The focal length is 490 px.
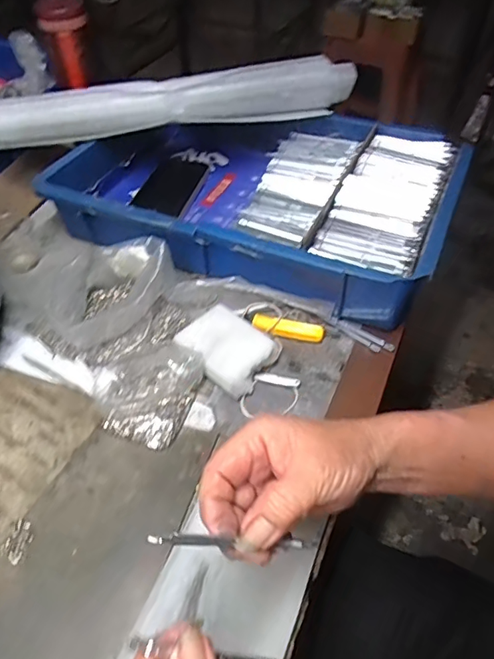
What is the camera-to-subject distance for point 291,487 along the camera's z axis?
0.249m

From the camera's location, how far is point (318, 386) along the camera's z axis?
44.2 centimetres

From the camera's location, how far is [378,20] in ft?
4.556

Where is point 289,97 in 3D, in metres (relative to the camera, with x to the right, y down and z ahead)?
(0.051, -0.276, 0.586)

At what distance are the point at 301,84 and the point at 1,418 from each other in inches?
19.21

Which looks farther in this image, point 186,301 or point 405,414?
point 186,301

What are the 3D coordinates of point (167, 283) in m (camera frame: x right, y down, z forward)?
(-0.079, -0.046, 0.488)

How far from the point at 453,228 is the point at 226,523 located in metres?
1.496

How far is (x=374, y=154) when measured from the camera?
22.09 inches

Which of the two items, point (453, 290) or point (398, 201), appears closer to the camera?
point (398, 201)

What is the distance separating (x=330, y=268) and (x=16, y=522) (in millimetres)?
322

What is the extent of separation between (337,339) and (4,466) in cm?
31.0

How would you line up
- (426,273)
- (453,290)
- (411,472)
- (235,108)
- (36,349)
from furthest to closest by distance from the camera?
(453,290) → (235,108) → (36,349) → (426,273) → (411,472)

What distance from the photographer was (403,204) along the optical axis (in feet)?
1.652

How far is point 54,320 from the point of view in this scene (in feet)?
1.467

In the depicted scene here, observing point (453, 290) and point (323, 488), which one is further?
point (453, 290)

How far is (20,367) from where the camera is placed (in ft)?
1.512

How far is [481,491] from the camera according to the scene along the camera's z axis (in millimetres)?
318

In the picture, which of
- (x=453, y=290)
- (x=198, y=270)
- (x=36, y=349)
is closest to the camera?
(x=36, y=349)

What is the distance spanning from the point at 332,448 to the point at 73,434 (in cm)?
24.3

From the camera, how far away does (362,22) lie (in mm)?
1430

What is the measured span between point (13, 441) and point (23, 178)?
383 millimetres

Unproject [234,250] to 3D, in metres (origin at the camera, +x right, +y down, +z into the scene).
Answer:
(-0.012, -0.074, 0.465)
